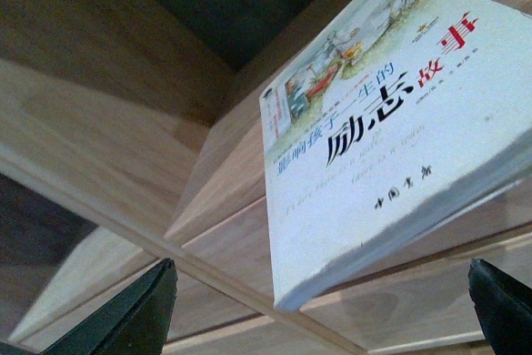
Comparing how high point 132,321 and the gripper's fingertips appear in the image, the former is lower.
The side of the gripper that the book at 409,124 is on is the right.
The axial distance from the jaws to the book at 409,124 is 2.7 inches.
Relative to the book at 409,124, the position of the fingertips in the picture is lower.
